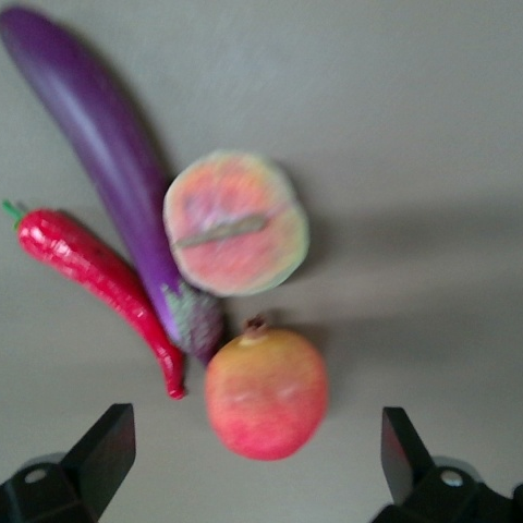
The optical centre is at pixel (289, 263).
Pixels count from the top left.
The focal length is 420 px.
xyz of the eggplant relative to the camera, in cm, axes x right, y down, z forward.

(-10.8, -8.2, 23.1)

